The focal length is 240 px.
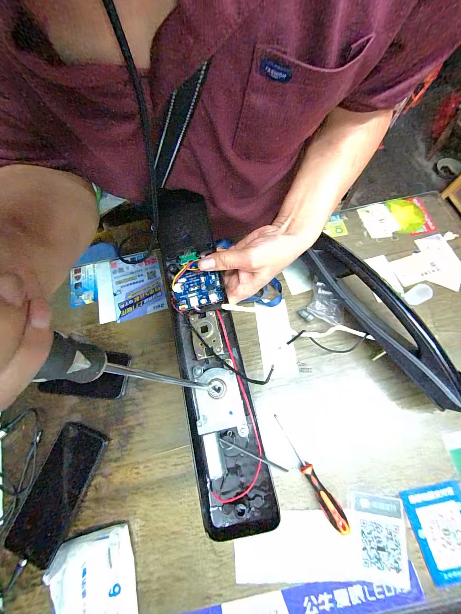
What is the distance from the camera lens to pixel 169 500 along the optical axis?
35.4 cm

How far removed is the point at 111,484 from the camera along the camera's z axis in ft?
1.207

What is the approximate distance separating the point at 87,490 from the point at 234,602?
25.0 cm

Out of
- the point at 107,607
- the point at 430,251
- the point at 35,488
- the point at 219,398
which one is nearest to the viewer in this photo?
the point at 219,398

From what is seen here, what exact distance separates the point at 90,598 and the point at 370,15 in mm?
622

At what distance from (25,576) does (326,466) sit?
1.443ft

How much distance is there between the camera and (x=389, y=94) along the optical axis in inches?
10.11

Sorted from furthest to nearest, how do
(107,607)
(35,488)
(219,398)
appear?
(35,488), (107,607), (219,398)

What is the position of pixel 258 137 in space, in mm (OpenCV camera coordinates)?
(26, -156, 223)

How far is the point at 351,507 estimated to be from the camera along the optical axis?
339 mm

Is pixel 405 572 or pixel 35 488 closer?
pixel 405 572

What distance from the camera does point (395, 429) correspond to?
0.372 meters

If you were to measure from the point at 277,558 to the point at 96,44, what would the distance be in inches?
22.10

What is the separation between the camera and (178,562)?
332 mm

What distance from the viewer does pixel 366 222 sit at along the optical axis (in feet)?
1.645

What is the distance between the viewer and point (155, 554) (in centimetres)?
33.9

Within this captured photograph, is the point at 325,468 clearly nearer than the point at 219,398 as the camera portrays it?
No

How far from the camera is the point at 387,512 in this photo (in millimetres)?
338

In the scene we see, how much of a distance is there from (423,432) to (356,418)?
0.318ft

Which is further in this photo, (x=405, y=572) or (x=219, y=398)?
(x=405, y=572)

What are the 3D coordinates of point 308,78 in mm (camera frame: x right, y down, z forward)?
(54, -160, 170)

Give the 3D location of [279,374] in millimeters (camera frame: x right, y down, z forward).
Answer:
(81, 112, 406)

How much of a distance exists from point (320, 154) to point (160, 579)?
0.596 meters
